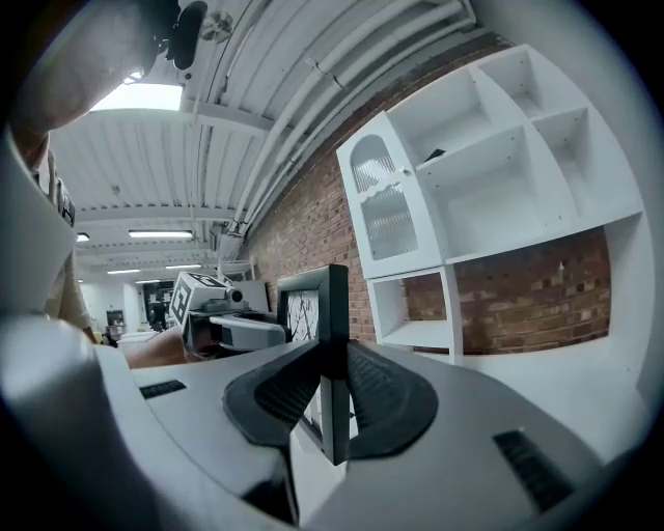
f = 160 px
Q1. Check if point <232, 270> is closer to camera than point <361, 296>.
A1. no

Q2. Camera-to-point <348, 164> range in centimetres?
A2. 65

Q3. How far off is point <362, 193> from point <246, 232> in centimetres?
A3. 326

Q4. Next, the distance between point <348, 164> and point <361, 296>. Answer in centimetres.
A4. 80

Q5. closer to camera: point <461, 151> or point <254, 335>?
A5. point <254, 335>

